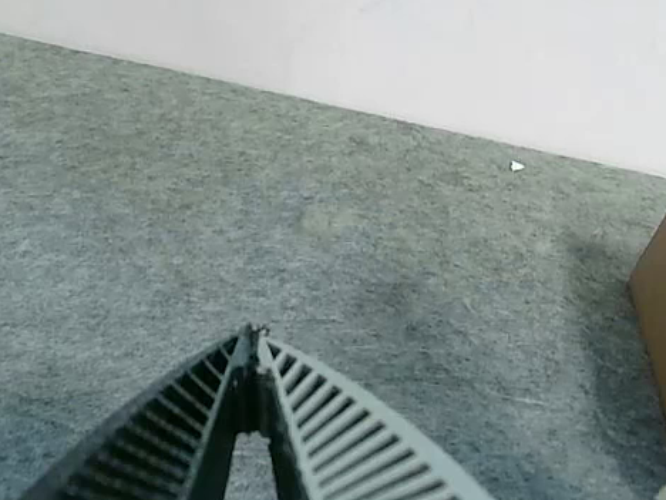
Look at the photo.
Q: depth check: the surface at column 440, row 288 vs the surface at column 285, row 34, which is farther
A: Farther: the surface at column 285, row 34
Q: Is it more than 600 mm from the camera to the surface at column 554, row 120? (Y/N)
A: N.
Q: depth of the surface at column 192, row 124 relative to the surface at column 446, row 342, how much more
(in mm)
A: About 119 mm further away.
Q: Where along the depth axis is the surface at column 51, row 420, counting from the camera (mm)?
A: About 229 mm.
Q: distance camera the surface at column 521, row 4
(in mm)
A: Close to 410 mm.
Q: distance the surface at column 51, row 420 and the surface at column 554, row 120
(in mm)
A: Roughly 369 mm in a straight line.
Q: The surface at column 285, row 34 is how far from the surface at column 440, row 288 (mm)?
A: It comes to 226 mm.
